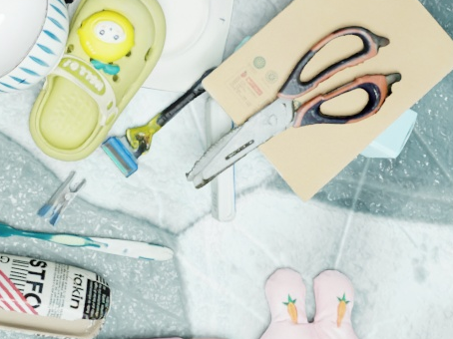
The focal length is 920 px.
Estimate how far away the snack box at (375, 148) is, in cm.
88.7
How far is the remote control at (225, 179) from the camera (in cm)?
89.0
